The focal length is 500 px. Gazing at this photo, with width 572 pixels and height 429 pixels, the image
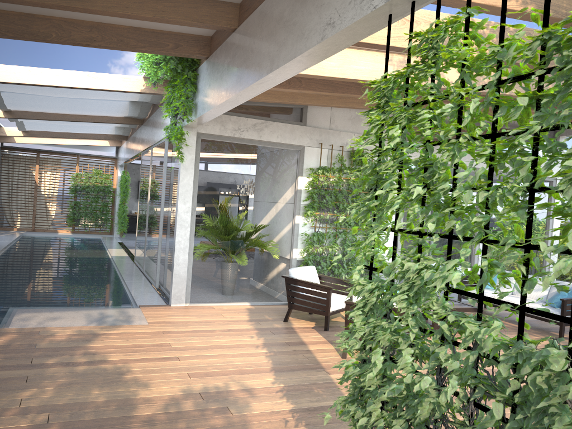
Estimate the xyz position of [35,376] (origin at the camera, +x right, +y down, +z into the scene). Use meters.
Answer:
(-2.18, 1.40, 4.30)

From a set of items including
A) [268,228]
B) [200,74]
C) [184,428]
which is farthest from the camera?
[268,228]

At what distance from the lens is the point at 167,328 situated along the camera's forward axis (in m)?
6.18

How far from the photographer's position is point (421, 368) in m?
2.21

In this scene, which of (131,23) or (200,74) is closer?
(131,23)

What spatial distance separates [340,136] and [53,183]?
1491 cm

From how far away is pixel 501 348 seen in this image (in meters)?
1.85

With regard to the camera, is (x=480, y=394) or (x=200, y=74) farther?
(x=200, y=74)

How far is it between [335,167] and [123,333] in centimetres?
442

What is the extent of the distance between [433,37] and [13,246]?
14.8 m

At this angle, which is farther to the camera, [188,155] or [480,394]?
[188,155]

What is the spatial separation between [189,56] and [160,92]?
2.54 meters

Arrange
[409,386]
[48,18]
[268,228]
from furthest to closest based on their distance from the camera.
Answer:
[268,228]
[48,18]
[409,386]

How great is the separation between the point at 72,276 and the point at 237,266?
4062mm

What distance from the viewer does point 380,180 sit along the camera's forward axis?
260cm

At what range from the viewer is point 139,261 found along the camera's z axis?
37.5 feet

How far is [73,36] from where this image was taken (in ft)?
18.3

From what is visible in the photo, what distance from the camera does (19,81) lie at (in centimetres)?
769

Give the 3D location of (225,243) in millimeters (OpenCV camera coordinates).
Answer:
(-956, 462, 7811)

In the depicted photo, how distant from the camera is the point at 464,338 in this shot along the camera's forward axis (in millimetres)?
1978

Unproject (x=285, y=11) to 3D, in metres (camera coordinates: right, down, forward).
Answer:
(-0.01, -1.57, 3.84)

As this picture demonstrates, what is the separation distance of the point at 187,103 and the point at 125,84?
230cm

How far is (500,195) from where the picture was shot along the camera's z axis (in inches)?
72.4
